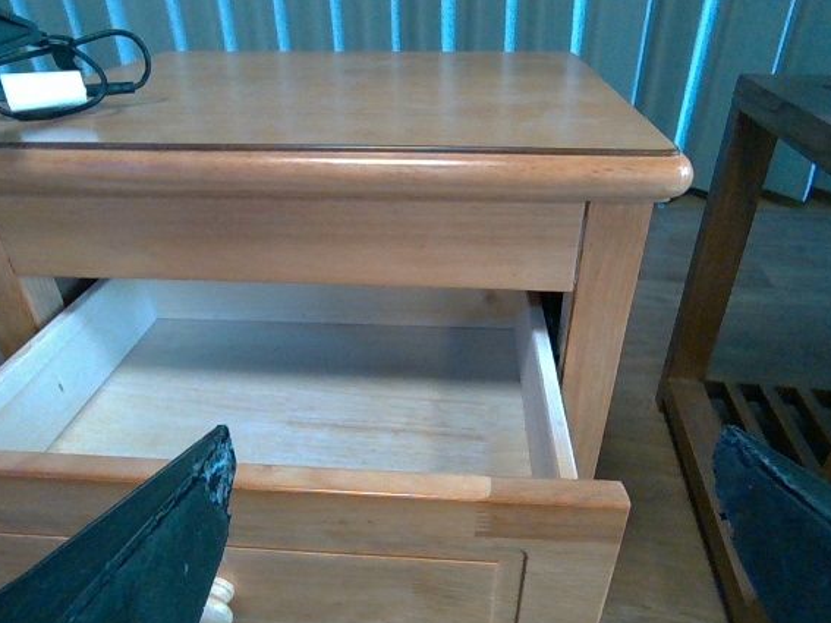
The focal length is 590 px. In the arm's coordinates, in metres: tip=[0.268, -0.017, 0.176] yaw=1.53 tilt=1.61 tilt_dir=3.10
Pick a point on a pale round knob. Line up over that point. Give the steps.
Pale round knob: pixel (217, 616)
Spot straight below the gripper: below the image
Error right in the image ~ -0.103 m
Error up in the image ~ 0.089 m
Image right, in the arm's axes = (cos(yaw), sin(yaw)) = (cos(1.53), sin(1.53)) = (0.041, 0.999)
Image up, in the arm's axes = (-sin(yaw), cos(yaw)) = (-0.999, 0.041)
Move = error right * image right + error up * image up = -0.103 * (0.041, 0.999) + 0.089 * (-0.999, 0.041) = (-0.093, -0.099) m
Goal = tip + move = (0.268, -0.017) + (-0.093, -0.099) = (0.175, -0.116) m
Length of the move = sqrt((-0.093)**2 + (-0.099)**2) = 0.136 m
Lined up to begin with (within 0.02 m)? 0.136 >= 0.02, so no
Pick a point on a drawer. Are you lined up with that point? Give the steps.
Drawer: pixel (412, 510)
Spot straight below the gripper: below the image
Error right in the image ~ -0.013 m
Error up in the image ~ 0.096 m
Image right, in the arm's axes = (cos(yaw), sin(yaw)) = (cos(1.53), sin(1.53)) = (0.041, 0.999)
Image up, in the arm's axes = (-sin(yaw), cos(yaw)) = (-0.999, 0.041)
Move = error right * image right + error up * image up = -0.013 * (0.041, 0.999) + 0.096 * (-0.999, 0.041) = (-0.096, -0.009) m
Goal = tip + move = (0.268, -0.017) + (-0.096, -0.009) = (0.172, -0.026) m
Length of the move = sqrt((-0.096)**2 + (-0.009)**2) = 0.096 m
Lined up (within 0.02 m)? 0.096 >= 0.02, so no
